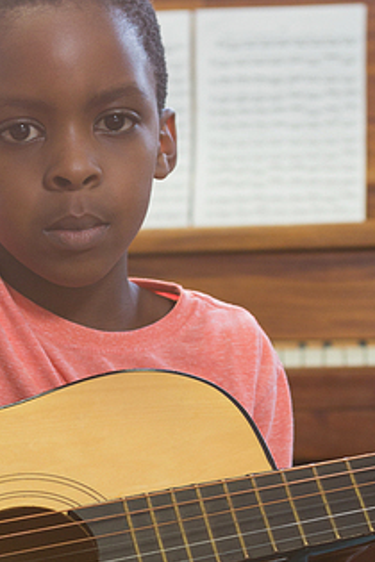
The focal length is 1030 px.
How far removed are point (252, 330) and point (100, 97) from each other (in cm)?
32

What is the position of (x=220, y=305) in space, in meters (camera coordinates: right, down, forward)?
(0.04, 0.03, 1.25)

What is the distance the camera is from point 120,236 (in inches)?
44.6

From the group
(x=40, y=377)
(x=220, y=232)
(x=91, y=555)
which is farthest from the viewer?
(x=220, y=232)

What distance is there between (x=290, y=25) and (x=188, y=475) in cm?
142

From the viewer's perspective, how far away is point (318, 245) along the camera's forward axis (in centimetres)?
200

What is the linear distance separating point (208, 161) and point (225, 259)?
222 mm

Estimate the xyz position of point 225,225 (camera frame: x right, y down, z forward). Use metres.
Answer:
(0.08, -0.11, 2.08)

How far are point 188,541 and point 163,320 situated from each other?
14.7 inches

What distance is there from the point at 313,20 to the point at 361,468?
1.39m

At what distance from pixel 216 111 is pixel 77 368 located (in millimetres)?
1155

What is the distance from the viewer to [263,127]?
2.14 m

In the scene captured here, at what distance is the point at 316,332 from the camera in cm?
196

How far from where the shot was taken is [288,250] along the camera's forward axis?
2.01 m

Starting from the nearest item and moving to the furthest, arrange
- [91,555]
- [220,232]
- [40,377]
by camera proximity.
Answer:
[91,555] < [40,377] < [220,232]

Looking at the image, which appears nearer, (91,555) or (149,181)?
(91,555)

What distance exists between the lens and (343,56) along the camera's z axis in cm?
214

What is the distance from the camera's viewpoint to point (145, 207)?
3.89 feet

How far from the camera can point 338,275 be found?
6.54 feet

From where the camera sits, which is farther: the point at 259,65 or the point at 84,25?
the point at 259,65

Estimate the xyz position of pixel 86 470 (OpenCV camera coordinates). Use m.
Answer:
(-0.09, 0.17, 0.90)

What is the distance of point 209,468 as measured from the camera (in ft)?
3.03
